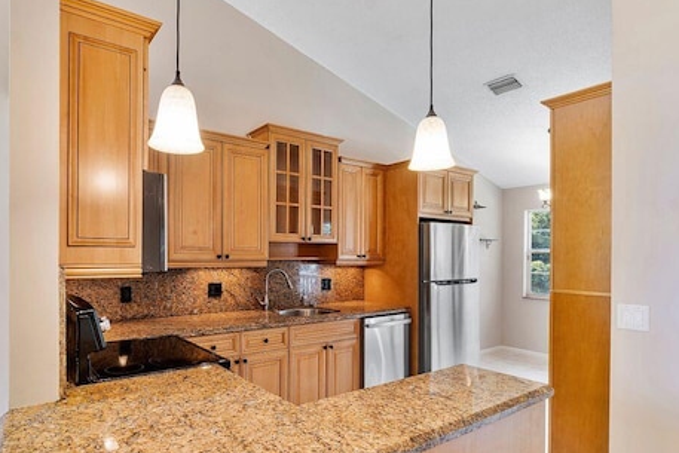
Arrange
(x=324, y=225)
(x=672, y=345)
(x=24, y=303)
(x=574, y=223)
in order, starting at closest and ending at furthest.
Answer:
1. (x=24, y=303)
2. (x=672, y=345)
3. (x=574, y=223)
4. (x=324, y=225)

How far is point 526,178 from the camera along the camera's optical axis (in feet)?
19.9

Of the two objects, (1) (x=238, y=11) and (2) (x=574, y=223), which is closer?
(2) (x=574, y=223)

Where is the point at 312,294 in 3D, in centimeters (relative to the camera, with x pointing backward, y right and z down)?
(-404, -28, 69)

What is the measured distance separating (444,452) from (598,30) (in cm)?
338

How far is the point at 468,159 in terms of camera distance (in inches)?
222

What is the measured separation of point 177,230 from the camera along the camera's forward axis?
289 centimetres

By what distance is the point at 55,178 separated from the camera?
115 cm

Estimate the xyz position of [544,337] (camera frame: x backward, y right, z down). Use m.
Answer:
(-5.92, 2.79, 1.56)

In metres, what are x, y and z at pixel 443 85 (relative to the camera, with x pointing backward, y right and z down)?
(-4.14, 0.96, -1.33)

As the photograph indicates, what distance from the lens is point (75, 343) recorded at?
1.37 metres

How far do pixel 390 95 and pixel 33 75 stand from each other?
12.5 ft

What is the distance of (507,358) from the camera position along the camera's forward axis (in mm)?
5865

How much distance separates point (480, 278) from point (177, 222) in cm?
461

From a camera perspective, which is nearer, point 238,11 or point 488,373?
point 488,373

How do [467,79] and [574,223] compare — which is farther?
[467,79]

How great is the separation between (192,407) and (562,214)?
2.39 metres

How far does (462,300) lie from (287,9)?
3189mm

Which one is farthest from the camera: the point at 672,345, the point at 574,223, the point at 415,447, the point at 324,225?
the point at 324,225

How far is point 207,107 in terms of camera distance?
343 cm

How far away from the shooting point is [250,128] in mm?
3684

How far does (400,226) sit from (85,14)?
10.5ft

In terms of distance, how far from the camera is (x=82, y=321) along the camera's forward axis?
1260 mm
